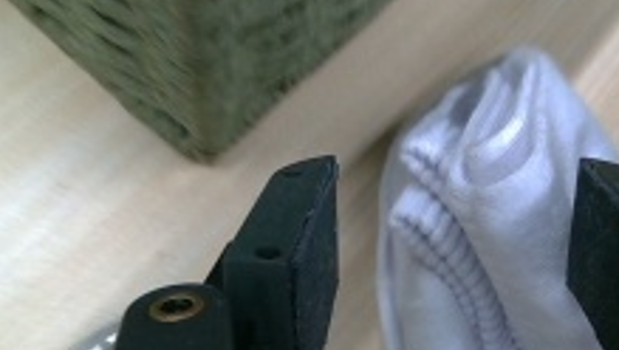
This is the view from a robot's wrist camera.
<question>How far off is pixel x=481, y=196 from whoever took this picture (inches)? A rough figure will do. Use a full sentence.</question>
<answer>The distance from the camera to pixel x=481, y=196 is 4 in.</answer>
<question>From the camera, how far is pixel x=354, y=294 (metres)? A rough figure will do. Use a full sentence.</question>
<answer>In camera coordinates, pixel x=354, y=294 has a depth of 0.16 m.</answer>
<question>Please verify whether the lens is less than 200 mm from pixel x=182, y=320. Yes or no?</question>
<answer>yes</answer>
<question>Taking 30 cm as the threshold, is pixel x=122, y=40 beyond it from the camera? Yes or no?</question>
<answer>no</answer>
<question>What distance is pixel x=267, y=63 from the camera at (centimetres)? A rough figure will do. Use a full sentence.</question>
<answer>Pixel x=267, y=63 sits 15 cm from the camera.</answer>
